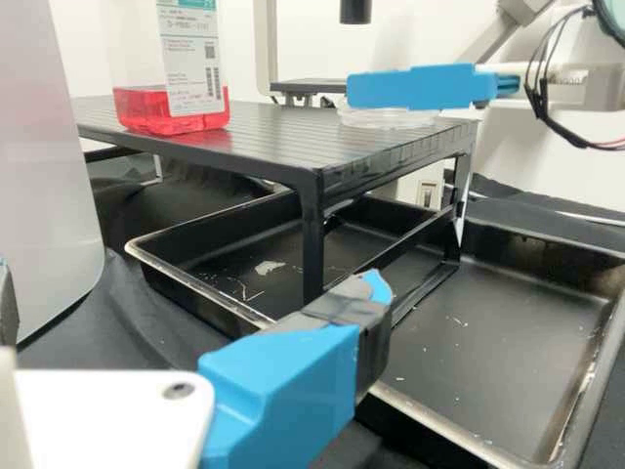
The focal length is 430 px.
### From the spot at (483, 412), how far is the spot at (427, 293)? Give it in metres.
0.14 metres

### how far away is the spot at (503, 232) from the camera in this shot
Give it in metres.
0.43 metres

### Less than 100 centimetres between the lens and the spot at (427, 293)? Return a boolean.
true

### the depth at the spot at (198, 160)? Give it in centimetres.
29 centimetres

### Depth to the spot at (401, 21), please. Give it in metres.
0.68 metres

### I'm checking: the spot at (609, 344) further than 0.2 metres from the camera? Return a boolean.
true

